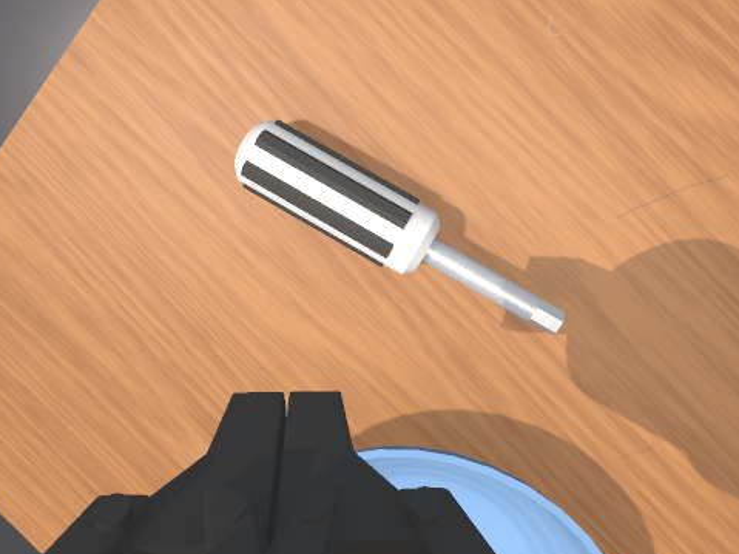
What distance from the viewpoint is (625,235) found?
184 millimetres

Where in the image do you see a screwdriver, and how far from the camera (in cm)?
(367, 215), 17.3 cm

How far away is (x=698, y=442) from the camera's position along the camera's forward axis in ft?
0.66

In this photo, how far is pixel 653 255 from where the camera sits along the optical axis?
0.605ft

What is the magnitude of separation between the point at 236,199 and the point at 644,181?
0.14 metres

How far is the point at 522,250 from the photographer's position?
0.19m

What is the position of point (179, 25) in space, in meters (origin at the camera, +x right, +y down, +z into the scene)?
(-0.068, -0.091, 0.190)

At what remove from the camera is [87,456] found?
25.5cm

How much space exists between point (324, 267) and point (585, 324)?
0.10m

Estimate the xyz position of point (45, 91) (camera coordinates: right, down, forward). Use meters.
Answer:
(-0.127, -0.073, 0.207)

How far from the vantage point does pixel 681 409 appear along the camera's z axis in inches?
7.79

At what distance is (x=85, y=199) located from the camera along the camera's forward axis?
0.712 ft

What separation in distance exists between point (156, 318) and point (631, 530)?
204mm

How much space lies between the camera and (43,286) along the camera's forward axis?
23.2 cm
